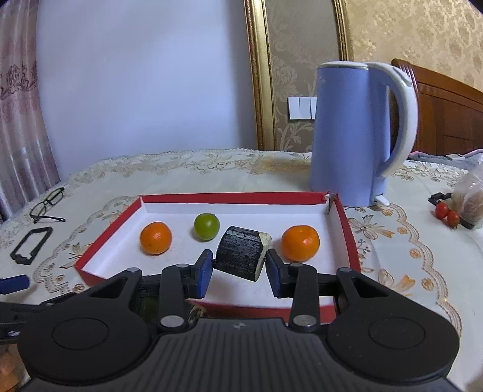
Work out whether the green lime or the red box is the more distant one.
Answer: The green lime.
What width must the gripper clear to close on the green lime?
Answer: Maybe 34 millimetres.
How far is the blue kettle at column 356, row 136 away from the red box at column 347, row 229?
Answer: 147 millimetres
